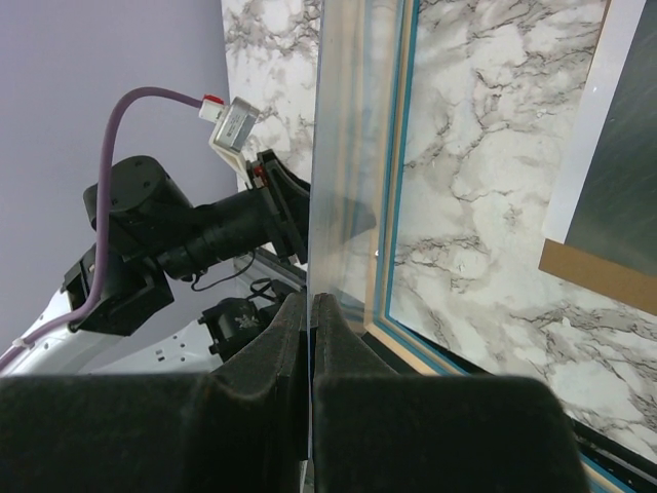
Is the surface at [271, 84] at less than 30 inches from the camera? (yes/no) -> yes
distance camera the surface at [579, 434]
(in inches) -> I'd say 11.5 inches.
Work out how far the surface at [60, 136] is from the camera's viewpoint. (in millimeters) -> The depth is 638 millimeters.
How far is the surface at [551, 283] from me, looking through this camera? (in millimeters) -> Somewhere near 288 millimeters.
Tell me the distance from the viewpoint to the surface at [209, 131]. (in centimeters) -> It's 76.3 centimeters away.
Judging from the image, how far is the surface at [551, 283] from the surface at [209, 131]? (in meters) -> approx 0.661 meters
